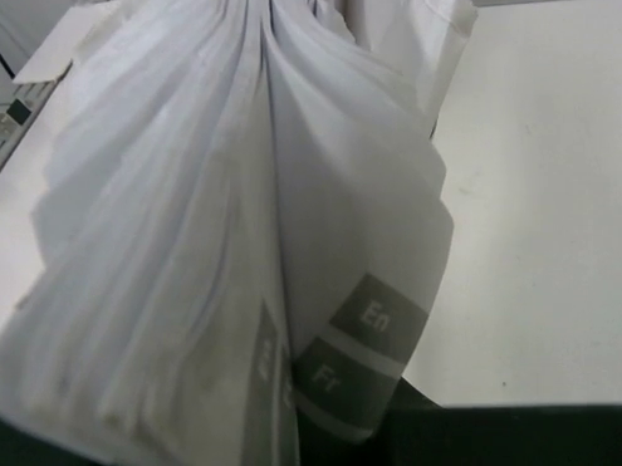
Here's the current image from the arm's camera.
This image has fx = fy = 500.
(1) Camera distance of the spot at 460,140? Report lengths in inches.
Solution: about 19.4 in
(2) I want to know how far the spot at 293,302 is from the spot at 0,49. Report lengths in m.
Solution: about 1.257 m
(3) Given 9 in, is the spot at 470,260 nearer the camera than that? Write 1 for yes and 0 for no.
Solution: 0
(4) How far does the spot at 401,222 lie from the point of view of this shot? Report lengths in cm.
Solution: about 7.8 cm
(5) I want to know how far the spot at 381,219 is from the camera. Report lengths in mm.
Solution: about 77 mm
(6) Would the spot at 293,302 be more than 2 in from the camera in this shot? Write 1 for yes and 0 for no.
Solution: 1
